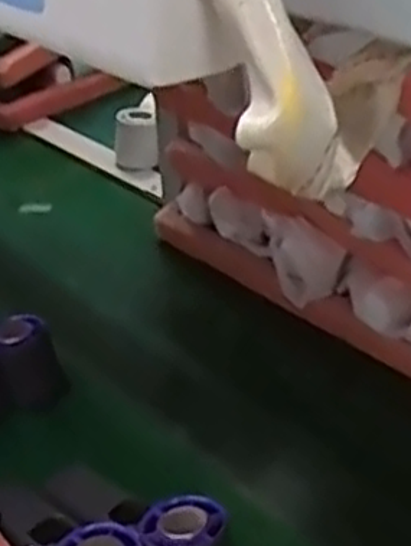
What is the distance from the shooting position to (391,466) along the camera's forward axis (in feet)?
2.662

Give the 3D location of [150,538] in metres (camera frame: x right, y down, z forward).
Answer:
(-0.033, 0.158, 0.535)

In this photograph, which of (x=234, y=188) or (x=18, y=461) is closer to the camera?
(x=18, y=461)

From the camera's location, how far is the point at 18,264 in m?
1.440

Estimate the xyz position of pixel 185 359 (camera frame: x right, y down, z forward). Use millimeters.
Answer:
(-23, 99, 1038)

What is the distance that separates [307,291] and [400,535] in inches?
9.18

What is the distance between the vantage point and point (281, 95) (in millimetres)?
173

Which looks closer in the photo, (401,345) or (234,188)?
(401,345)

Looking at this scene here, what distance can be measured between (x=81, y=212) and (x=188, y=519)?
37.26 inches

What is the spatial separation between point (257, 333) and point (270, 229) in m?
0.197

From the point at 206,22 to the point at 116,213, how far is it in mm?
1285

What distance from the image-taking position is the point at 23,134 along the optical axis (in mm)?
1317

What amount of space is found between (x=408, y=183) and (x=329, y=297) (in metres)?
0.145

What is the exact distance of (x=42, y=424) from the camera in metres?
0.726

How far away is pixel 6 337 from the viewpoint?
0.735m

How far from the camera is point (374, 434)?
82.0 centimetres

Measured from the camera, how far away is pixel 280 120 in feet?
0.573

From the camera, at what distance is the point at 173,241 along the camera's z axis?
947 millimetres

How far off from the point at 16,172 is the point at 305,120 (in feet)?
4.012

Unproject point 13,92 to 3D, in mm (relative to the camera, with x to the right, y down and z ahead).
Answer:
(-267, -249, 1307)
